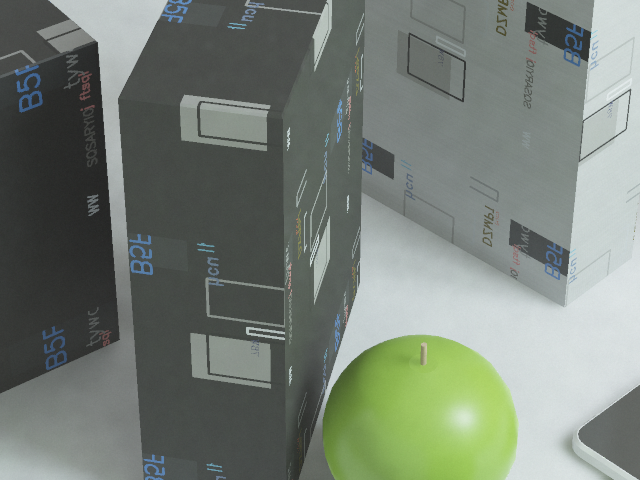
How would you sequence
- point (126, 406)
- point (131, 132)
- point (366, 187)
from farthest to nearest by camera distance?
point (366, 187) → point (126, 406) → point (131, 132)

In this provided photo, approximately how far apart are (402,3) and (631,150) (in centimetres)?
12.8

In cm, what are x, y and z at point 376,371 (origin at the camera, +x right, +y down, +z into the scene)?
(2.3, 5.4, 86.6)

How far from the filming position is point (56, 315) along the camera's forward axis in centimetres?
95.7

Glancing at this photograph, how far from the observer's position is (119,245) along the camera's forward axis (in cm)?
104.8

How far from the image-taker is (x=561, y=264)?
1.00 m

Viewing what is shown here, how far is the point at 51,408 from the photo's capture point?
954 mm

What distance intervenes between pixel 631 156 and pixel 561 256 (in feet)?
0.19

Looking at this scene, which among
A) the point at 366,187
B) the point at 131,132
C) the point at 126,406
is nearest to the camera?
the point at 131,132

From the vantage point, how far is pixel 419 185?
104.6 cm

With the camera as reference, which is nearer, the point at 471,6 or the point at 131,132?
the point at 131,132

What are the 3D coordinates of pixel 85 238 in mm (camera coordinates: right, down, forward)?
(-105, -1, 943)

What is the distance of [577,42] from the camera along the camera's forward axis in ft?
3.03

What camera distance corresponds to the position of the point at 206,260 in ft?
2.69

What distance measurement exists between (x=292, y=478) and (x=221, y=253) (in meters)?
0.13

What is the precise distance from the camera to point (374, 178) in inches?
42.08

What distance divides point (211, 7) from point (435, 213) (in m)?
0.25

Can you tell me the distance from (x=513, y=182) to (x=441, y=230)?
6.7cm

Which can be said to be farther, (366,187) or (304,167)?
(366,187)

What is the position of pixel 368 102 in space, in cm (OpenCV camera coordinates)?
(2.4, -6.8, 104.4)

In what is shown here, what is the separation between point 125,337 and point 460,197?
0.579 ft

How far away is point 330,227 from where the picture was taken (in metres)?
0.91
